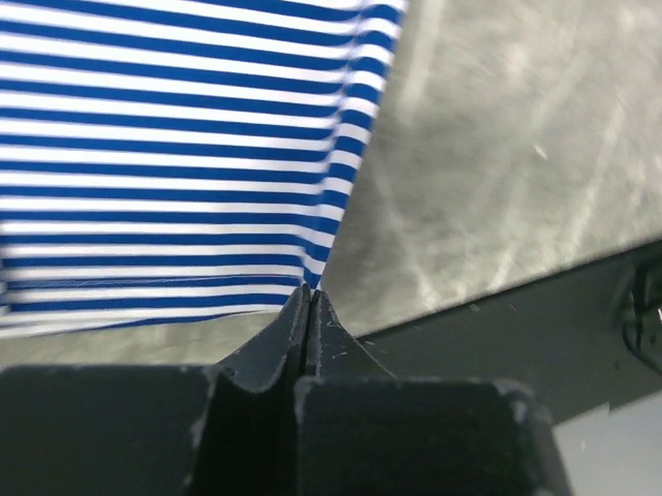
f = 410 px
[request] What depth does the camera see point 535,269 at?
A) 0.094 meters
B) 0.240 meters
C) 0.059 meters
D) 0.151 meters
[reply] B) 0.240 meters
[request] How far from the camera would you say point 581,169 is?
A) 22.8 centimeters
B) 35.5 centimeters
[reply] A) 22.8 centimeters
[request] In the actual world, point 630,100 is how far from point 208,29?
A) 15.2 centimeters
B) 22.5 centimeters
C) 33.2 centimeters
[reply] B) 22.5 centimeters
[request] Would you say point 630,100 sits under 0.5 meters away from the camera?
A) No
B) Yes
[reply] B) Yes
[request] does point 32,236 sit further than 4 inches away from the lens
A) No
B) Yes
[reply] B) Yes
